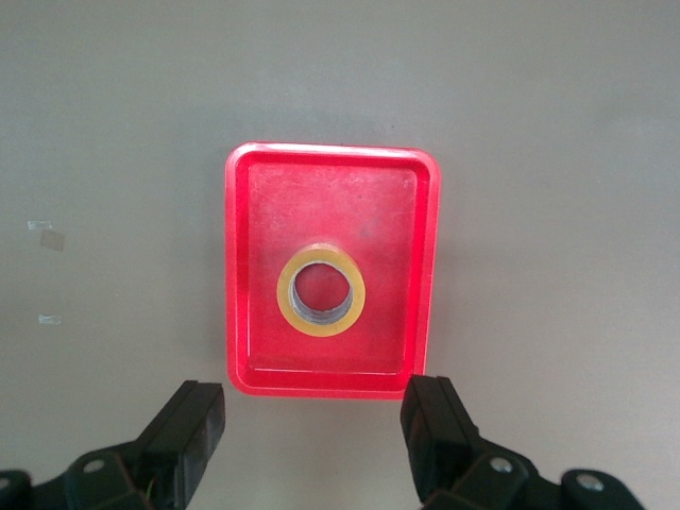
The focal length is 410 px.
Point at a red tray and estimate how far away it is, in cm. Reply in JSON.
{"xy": [362, 204], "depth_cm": 53.8}
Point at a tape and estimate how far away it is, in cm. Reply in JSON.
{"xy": [315, 323], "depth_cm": 51.8}
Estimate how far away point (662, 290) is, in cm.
56.3
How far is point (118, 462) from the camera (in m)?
0.105
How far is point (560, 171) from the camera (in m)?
0.533
